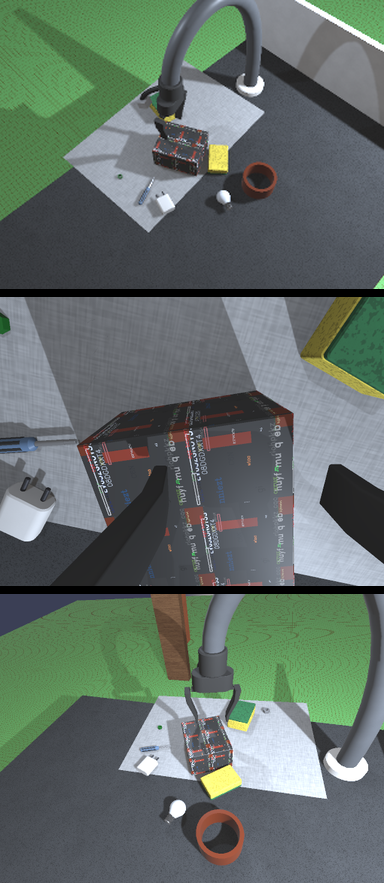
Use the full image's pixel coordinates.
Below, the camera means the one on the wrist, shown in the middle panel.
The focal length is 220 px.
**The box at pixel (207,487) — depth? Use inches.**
4.8 in

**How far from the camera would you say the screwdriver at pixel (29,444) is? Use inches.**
7.3 in

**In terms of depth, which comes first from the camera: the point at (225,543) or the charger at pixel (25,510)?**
the point at (225,543)

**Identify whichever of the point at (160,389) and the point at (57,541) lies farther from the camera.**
the point at (57,541)

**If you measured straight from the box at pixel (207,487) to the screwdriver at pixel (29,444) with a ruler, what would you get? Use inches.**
6.2 in

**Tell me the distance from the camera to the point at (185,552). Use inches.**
5.5 in

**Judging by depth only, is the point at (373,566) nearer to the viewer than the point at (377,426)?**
no

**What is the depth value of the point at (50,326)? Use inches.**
6.4 in

